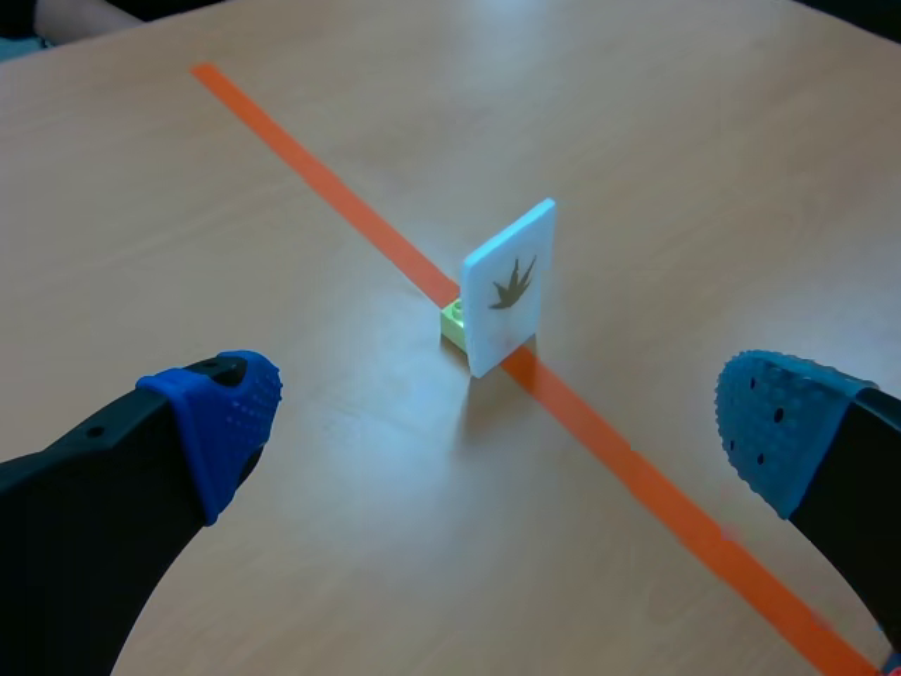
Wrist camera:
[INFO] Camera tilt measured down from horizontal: 56 degrees
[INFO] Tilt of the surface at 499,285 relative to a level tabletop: 82 degrees
